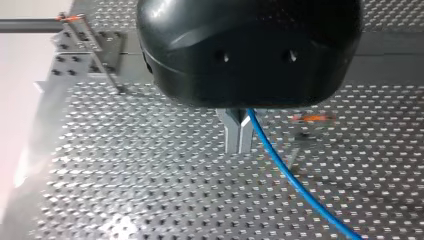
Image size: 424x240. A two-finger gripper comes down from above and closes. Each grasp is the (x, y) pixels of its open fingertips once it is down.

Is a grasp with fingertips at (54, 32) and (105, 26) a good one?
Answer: Yes

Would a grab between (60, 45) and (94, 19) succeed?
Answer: Yes

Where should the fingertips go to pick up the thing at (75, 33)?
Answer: [[61, 43], [94, 21]]

